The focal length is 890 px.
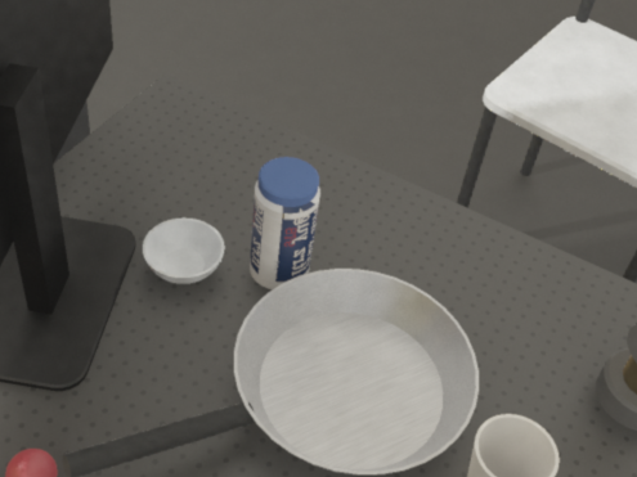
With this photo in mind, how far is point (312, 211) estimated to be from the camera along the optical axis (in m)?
0.899

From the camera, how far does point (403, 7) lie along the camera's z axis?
276.2 centimetres

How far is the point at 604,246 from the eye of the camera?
212.8cm

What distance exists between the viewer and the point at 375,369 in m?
0.914

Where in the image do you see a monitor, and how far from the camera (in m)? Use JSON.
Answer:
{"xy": [0, 151], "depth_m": 0.754}

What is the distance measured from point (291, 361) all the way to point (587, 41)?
1.273 meters

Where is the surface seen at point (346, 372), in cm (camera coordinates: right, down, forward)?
(2.9, 13.6, 90.9)

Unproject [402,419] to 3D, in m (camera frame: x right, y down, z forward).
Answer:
(0.082, 0.178, 0.877)

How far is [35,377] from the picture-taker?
0.861 metres

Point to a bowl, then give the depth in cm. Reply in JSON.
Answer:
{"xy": [183, 250], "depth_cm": 99.9}

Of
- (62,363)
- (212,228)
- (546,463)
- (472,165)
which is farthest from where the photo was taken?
(472,165)

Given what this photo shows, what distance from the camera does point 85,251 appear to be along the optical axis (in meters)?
0.975

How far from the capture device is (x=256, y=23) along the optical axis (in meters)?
2.617

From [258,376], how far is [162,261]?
18.3cm

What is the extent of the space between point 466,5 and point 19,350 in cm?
223.8

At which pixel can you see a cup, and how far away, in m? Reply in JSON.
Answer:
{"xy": [510, 462], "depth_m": 0.820}

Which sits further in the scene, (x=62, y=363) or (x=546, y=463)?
(x=62, y=363)

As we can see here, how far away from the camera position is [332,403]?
2.893 ft

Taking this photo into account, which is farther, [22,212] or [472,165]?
[472,165]

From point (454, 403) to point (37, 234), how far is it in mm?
430

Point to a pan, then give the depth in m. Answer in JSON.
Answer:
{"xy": [333, 379], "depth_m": 0.901}
